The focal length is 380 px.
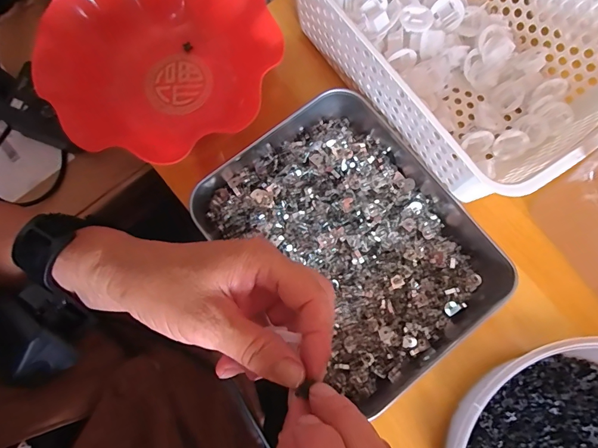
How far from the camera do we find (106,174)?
0.464m

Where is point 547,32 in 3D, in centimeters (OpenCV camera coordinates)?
(24.6, -19.0, 37.4)

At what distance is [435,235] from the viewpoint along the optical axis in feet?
1.173

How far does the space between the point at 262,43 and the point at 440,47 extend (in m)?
0.181

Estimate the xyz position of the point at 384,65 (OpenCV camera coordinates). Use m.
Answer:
(0.068, -0.127, 0.300)

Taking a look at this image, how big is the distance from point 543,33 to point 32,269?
0.477m

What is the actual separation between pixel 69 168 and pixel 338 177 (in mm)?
342

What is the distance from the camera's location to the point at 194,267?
0.188m

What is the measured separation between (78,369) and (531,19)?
493 mm

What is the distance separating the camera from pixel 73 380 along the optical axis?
0.706 ft

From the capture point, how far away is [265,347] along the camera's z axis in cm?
18.3

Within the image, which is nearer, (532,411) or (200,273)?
(200,273)

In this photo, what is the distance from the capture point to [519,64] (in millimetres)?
384

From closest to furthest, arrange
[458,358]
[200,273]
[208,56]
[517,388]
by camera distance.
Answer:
[200,273] → [517,388] → [458,358] → [208,56]

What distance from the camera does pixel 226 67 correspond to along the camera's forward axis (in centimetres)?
40.8

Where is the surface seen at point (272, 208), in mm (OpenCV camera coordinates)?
(-26, -15, 373)

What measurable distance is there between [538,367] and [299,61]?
1.323 ft

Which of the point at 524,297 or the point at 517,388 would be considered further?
the point at 524,297

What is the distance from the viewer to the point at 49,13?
0.365m

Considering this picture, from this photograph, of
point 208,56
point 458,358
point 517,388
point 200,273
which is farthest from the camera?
point 208,56

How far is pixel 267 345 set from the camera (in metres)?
0.184

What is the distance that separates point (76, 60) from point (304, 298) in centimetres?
35.7

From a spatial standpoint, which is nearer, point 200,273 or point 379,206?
point 200,273
